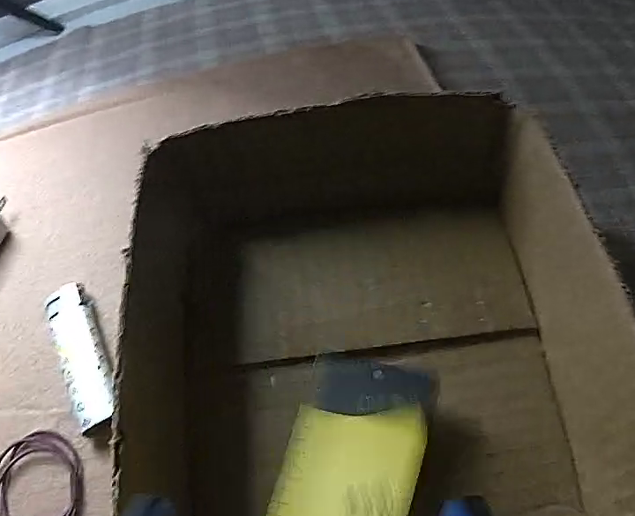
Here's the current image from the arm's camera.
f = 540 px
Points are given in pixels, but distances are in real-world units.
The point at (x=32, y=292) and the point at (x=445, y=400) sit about 22 centimeters from each other.
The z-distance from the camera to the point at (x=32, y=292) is 27 centimeters.
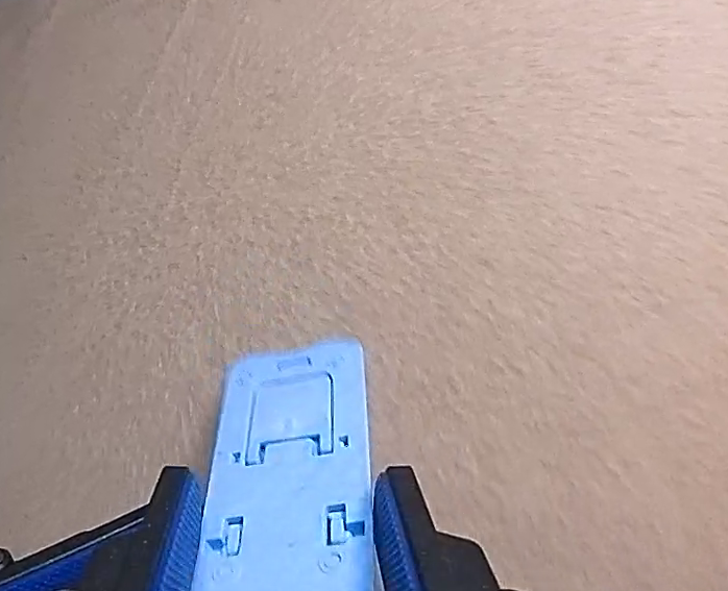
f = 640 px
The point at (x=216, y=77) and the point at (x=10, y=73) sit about 14 centimeters from each other.
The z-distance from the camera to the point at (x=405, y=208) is 18 centimeters.
